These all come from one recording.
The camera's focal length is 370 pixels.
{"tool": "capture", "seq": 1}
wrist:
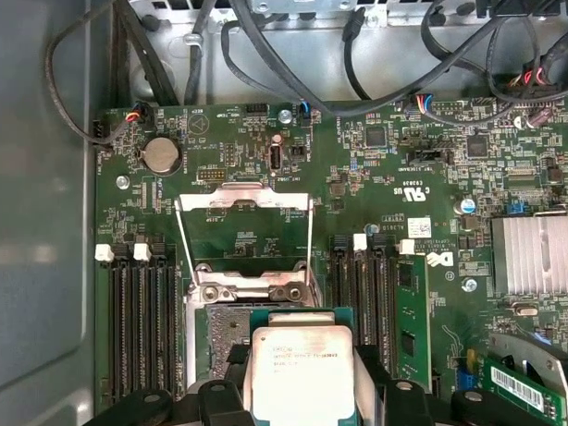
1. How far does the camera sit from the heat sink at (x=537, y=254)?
The heat sink at (x=537, y=254) lies at roughly 8 in from the camera.
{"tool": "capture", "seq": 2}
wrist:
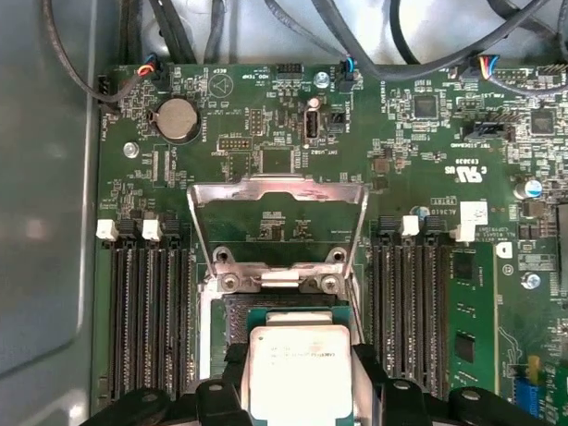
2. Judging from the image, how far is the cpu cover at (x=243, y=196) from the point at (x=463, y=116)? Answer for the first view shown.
The distance of the cpu cover at (x=243, y=196) from the point at (x=463, y=116) is about 5 in.
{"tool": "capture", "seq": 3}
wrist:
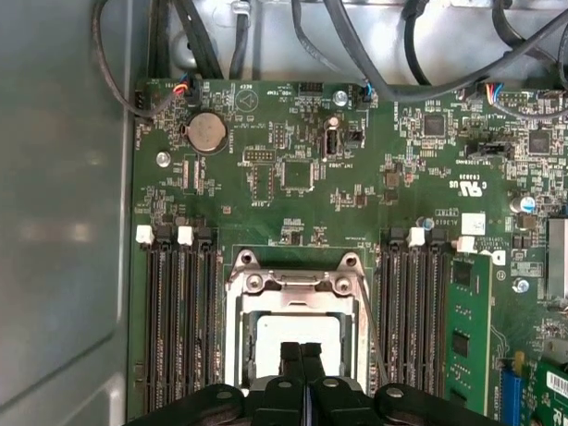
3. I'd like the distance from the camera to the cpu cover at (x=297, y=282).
The depth of the cpu cover at (x=297, y=282) is 7 in.
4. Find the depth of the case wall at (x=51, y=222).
Seen from the camera, the case wall at (x=51, y=222) lies at a depth of 5 in.
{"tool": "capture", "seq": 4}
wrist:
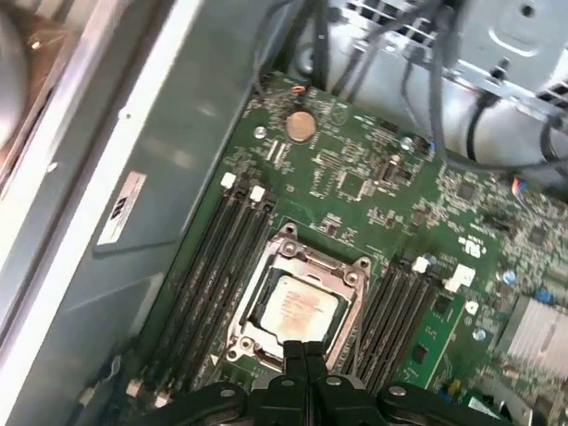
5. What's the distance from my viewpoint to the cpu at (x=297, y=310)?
The camera sees the cpu at (x=297, y=310) at a depth of 9 in.
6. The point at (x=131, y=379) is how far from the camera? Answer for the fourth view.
The camera is separated from the point at (x=131, y=379) by 9 in.
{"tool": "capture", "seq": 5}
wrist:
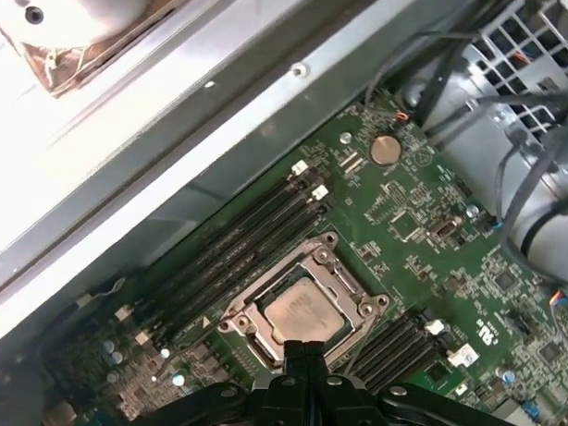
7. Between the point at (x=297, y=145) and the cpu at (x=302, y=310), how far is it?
The cpu at (x=302, y=310) and the point at (x=297, y=145) sit about 4 in from each other.
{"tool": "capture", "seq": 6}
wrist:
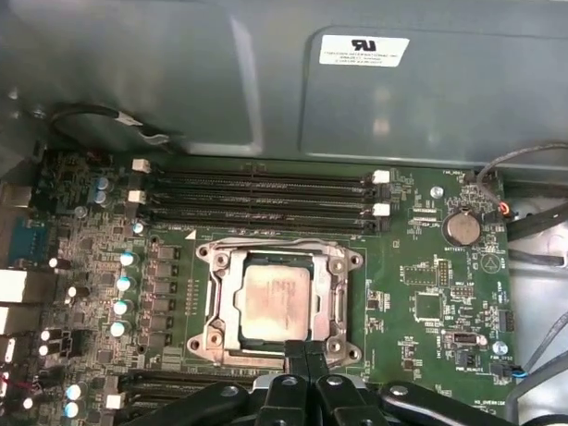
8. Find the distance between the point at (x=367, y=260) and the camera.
The point at (x=367, y=260) is at a depth of 9 in.
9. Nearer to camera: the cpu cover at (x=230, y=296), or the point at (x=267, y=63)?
Depth-wise, of the cpu cover at (x=230, y=296) and the point at (x=267, y=63), the nearer is the point at (x=267, y=63).
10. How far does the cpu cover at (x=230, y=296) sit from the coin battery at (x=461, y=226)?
The 3D distance between the coin battery at (x=461, y=226) and the cpu cover at (x=230, y=296) comes to 6 in.
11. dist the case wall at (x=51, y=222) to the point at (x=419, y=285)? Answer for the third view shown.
The vector from the case wall at (x=51, y=222) to the point at (x=419, y=285) has a length of 7 in.
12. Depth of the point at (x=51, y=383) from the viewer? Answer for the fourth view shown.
The distance from the camera to the point at (x=51, y=383) comes out to 6 in.
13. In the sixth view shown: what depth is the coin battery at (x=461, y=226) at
The camera sees the coin battery at (x=461, y=226) at a depth of 9 in.
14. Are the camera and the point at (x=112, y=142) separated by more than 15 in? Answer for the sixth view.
nope
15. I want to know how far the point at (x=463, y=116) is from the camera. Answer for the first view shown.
The point at (x=463, y=116) appears at a camera distance of 8 in.
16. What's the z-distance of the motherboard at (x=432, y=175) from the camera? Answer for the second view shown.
The picture puts the motherboard at (x=432, y=175) at a depth of 7 in.
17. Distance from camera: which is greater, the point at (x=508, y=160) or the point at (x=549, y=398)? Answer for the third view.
Between the point at (x=549, y=398) and the point at (x=508, y=160), the one that lies farther from the camera is the point at (x=508, y=160).
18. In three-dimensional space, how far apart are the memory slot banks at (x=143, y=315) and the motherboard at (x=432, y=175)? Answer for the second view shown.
A string stretched from the memory slot banks at (x=143, y=315) to the motherboard at (x=432, y=175) would measure 6 in.
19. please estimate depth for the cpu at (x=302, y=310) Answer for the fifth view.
The distance between the lens and the cpu at (x=302, y=310) is 9 in.
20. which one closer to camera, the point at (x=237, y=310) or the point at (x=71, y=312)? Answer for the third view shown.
Looking at the point at (x=237, y=310) and the point at (x=71, y=312), the camera sits closer to the point at (x=71, y=312).
